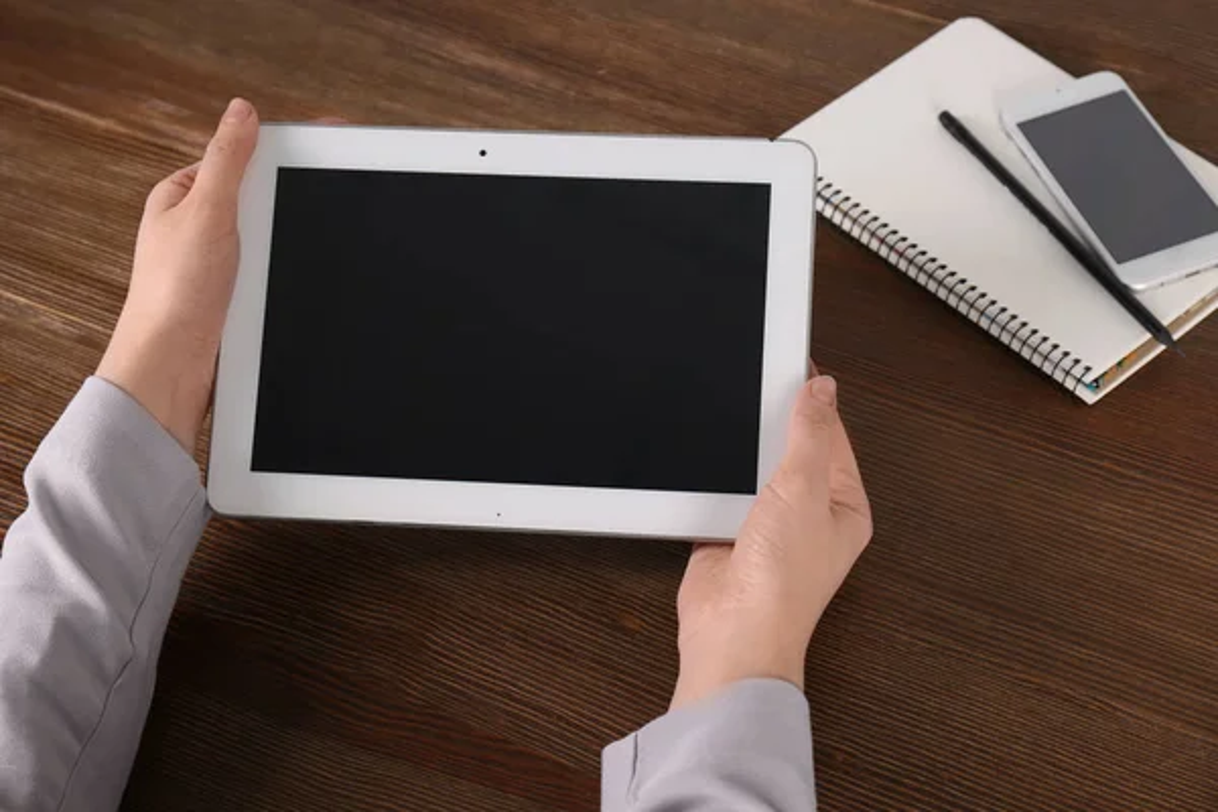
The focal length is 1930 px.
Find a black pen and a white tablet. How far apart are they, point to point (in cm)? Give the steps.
Black pen: pixel (1060, 232), depth ~ 84.7 cm
White tablet: pixel (512, 327), depth ~ 77.7 cm
Gap in the image plane ~ 24.2 cm
Depth gap = 84.7 - 77.7 = 7.0 cm
Total distance = sqrt(gap in the image plane**2 + depth gap**2) = sqrt(24.2**2 + 7.0**2) = 25.2 cm
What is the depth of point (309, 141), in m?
0.80
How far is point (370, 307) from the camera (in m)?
0.78
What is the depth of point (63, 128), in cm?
91.7
